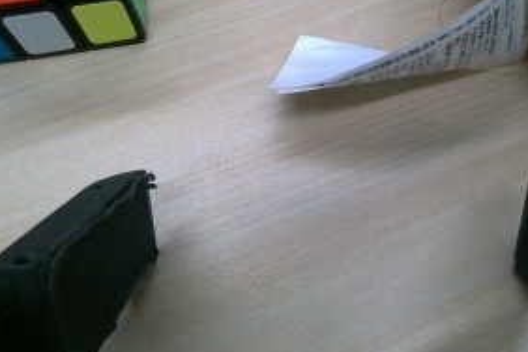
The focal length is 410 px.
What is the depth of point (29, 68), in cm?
12.6
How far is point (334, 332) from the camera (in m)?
0.09
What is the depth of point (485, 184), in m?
0.11
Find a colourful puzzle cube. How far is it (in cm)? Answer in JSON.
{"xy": [10, 2], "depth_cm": 10.8}
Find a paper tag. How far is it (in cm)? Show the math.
Position in the image: (482, 42)
Endpoints: (300, 91), (522, 1)
Size in pixels = sqrt((522 - 300)^2 + (91 - 1)^2) = 240 px
True size: about 6.3 cm
Distance = focal length * true size / size in pixels = 410 * 6.3 / 240 = 10.8 cm
